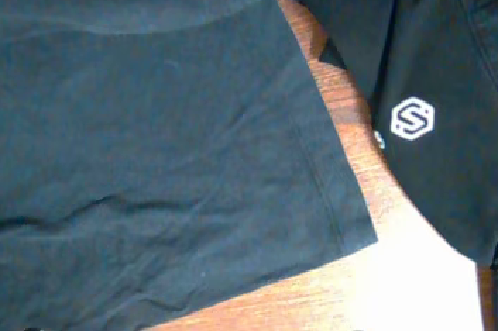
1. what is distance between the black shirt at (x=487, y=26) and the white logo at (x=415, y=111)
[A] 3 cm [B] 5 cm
[B] 5 cm
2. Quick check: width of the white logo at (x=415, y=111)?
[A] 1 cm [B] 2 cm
[B] 2 cm
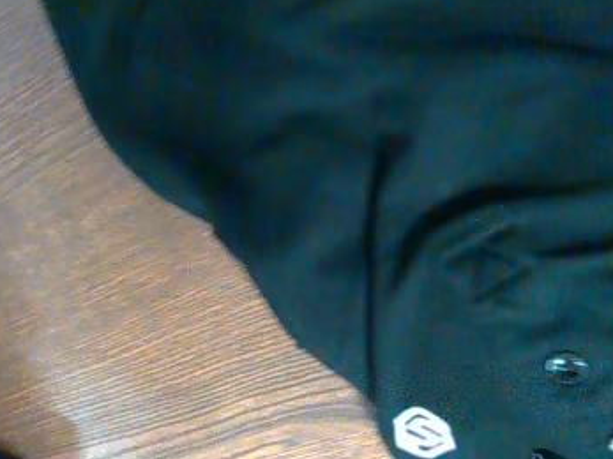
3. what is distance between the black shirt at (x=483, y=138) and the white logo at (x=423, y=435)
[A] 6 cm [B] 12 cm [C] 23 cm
[B] 12 cm
